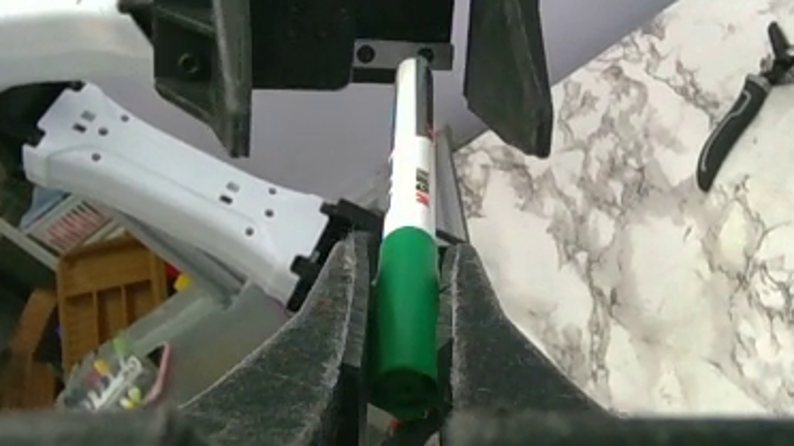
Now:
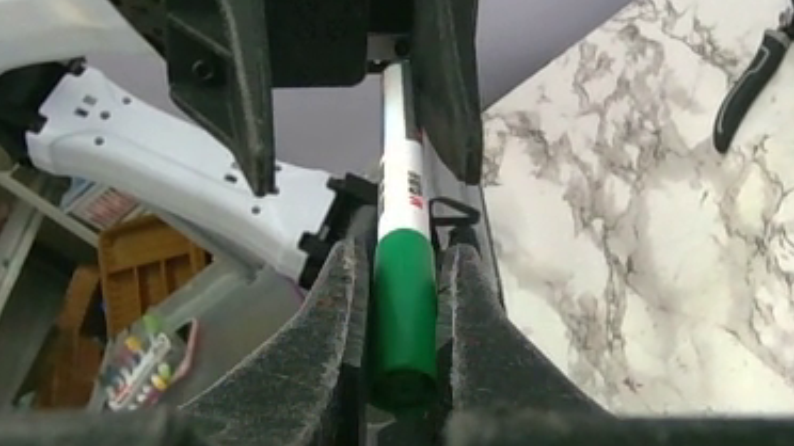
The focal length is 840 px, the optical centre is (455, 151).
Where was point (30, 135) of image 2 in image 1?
[27, 148]
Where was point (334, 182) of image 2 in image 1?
[327, 207]
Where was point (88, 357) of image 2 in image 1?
[41, 383]
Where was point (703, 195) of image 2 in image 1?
[686, 231]
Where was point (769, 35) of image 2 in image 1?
[750, 79]
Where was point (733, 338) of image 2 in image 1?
[716, 370]
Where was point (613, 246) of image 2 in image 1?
[597, 278]
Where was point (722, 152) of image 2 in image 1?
[705, 190]
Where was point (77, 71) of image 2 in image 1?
[77, 86]
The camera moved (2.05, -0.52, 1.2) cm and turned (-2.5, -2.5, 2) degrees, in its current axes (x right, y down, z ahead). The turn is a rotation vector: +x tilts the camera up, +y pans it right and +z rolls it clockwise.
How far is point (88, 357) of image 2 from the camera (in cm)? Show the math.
Same point in image 1: (41, 383)
Lens distortion: small
With the camera's turn undone = (41, 383) rotated by (2.5, 2.5, -2) degrees = (97, 353)
Disparity in x = 97 - 88 = 9 px, too small to triangulate
Depth ≈ 252.1 cm
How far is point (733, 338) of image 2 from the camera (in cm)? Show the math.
Same point in image 1: (716, 370)
Lens distortion: small
With the camera's turn undone = (716, 370) rotated by (2.5, 2.5, -2) degrees = (761, 324)
Disparity in x = 761 - 733 = 28 px
Pixels from centre = 761 - 455 = 306 px
Depth = (focal length * move right - pixels from centre * move ahead) / disparity = (840 * 2.05 - 306 * 1.2) / 28 = (1722 - 367.2) / 28 = 1354.8 / 28 = 48.4 cm
